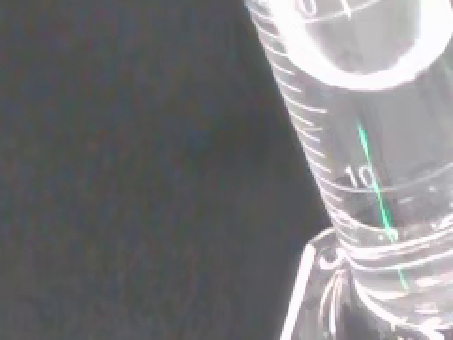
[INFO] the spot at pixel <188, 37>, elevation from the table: 0.0 inches.
